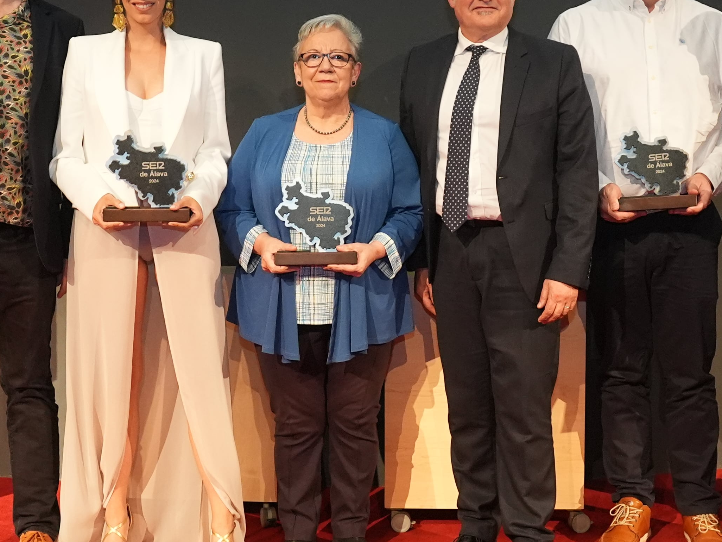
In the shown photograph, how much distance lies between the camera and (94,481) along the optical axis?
9.98ft

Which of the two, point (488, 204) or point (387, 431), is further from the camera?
point (387, 431)

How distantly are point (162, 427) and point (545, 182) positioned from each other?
1.43m

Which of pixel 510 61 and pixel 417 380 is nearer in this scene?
pixel 510 61

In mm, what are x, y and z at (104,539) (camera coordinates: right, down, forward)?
(-770, 805, 3074)

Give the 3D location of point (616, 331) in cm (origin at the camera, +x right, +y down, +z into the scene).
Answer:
(83, 20, 316)

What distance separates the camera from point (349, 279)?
2.94 m

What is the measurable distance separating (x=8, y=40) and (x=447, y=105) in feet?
4.34

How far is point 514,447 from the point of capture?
290 centimetres

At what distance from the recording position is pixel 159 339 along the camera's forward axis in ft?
10.2

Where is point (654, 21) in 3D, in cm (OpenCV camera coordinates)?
(96, -81, 309)

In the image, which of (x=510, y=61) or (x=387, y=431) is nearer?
(x=510, y=61)

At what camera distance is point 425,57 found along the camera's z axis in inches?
118

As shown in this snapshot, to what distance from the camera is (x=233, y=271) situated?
12.4 ft

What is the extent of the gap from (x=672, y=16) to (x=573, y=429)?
57.2 inches

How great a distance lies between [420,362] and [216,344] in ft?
2.66

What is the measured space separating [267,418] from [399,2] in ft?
5.59

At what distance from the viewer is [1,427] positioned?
4124 mm

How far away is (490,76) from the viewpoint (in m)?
2.88

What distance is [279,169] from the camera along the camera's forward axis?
9.72 ft

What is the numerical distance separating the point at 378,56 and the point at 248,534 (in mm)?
1874
